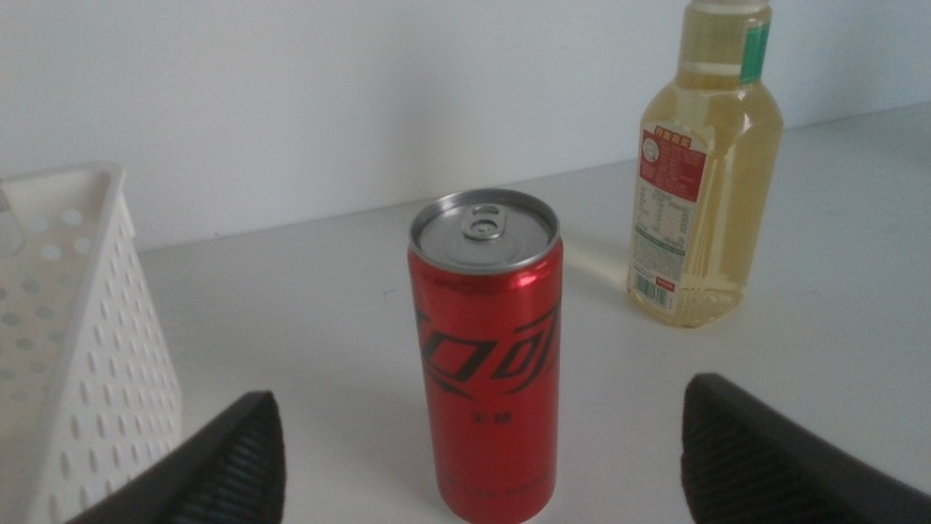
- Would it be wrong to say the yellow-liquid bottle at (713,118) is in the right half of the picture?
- no
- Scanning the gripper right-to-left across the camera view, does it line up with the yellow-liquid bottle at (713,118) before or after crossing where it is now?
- before
